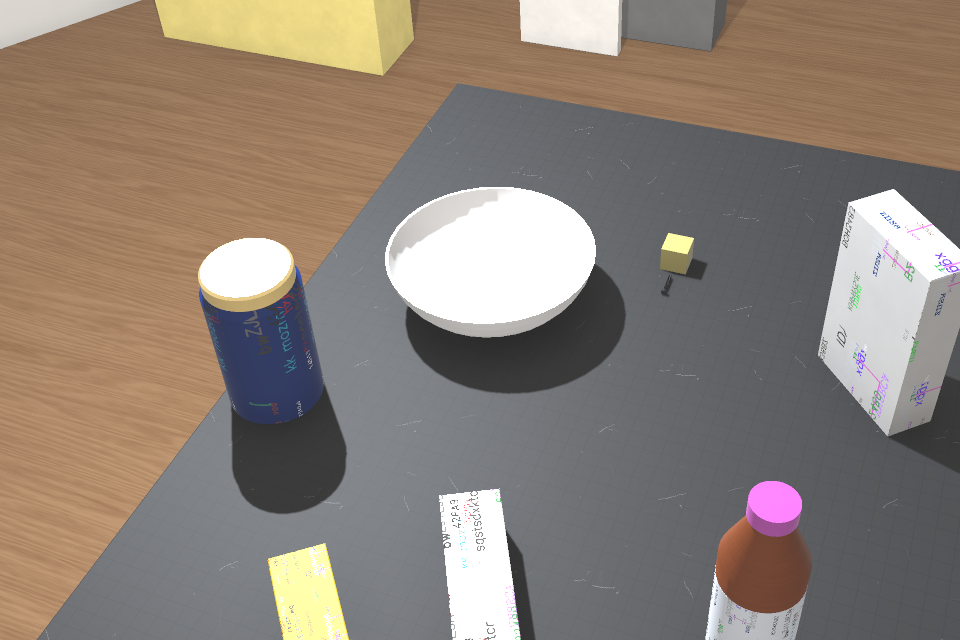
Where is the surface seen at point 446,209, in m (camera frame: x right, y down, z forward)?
(-0.031, -0.103, 1.096)

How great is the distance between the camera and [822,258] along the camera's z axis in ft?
3.55

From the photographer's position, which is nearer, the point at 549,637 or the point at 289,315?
the point at 549,637

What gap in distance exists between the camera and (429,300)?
105.5 centimetres

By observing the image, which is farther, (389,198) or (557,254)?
(389,198)

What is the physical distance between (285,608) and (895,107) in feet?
8.21

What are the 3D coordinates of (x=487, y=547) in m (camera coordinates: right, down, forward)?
(0.005, 0.159, 0.818)

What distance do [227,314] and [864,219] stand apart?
0.48 m

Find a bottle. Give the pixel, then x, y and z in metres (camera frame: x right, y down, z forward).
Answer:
(761, 570), at (0.163, 0.145, 0.679)

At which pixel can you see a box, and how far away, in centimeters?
(892,311), 86.6 centimeters

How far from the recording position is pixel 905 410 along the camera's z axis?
35.76 inches

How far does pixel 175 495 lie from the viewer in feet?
3.03

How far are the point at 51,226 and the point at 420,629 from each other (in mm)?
2188

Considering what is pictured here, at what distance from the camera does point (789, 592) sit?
2.245 ft

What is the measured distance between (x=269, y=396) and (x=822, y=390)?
0.45 metres

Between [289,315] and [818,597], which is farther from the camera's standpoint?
[289,315]

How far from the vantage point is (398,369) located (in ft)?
3.31

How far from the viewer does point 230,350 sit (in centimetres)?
91.0

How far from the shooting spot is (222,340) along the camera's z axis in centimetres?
90.6
